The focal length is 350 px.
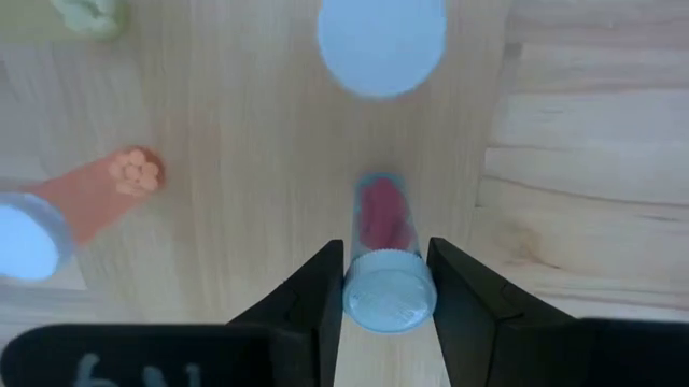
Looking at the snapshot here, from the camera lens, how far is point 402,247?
9.4 cm

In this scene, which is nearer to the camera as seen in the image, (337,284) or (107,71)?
(337,284)

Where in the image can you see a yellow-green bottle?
(84, 13)

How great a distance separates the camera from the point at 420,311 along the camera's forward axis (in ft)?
0.287

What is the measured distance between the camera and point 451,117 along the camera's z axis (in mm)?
139

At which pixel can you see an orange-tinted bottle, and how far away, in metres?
(75, 210), 0.114 metres

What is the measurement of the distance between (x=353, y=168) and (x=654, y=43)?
15.6 cm

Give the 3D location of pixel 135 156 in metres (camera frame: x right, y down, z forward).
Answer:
(-0.090, -0.016, 0.146)

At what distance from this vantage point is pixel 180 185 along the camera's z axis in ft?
0.514

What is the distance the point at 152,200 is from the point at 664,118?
25.9cm

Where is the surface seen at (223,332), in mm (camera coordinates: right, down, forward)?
(-13, 14, 35)

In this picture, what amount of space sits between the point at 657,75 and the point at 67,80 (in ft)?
0.874

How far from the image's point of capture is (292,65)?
0.132m

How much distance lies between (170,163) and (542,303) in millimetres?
148

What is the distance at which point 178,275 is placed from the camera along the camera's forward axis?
180mm

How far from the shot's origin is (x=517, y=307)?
0.064 metres

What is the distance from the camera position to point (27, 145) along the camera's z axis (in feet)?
0.496

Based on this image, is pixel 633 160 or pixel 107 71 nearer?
pixel 107 71
